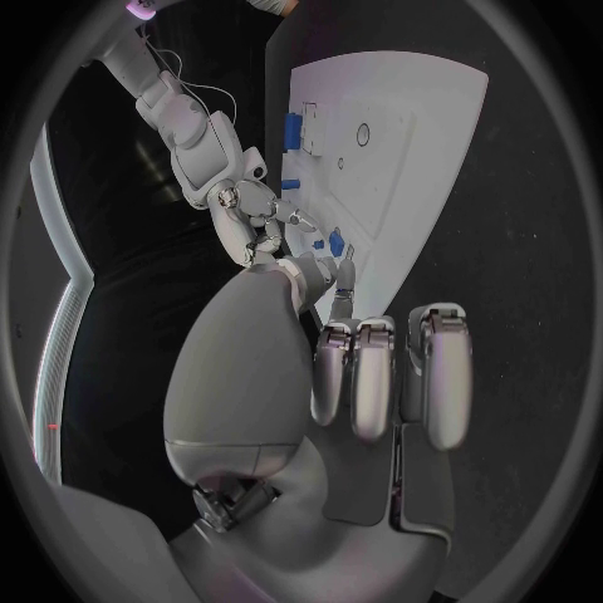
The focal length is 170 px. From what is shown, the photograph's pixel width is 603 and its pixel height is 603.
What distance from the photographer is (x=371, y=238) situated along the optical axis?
7.37 inches

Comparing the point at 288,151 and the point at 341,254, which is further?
the point at 288,151

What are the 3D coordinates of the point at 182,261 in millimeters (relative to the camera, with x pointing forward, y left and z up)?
(883, 743, 192)

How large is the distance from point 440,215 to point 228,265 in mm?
967

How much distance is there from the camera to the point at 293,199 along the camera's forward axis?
0.348 m

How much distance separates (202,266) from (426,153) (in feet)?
3.416

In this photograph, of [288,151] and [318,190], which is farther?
[288,151]

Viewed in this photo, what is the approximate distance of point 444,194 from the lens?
3.74 inches

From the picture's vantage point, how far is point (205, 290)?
31.50 inches

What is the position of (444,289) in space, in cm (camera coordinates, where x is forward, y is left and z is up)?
(12.0, -12.5, 0.8)

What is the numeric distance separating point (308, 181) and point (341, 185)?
4.24 inches

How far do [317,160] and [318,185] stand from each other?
0.117 ft

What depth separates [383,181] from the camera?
0.142 meters

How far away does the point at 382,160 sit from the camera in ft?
0.443

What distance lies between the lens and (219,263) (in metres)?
0.906

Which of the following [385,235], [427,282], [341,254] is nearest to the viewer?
[427,282]

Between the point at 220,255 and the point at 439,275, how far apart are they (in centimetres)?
104.1

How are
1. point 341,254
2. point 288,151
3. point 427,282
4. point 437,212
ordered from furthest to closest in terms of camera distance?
point 288,151 → point 341,254 → point 427,282 → point 437,212

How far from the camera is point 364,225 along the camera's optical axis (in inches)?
7.20

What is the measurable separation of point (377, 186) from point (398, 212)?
1.26 inches

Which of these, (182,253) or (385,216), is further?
(182,253)

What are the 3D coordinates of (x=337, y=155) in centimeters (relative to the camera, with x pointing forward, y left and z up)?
(19.4, -4.6, 15.7)

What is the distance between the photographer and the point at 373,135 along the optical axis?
13.4cm
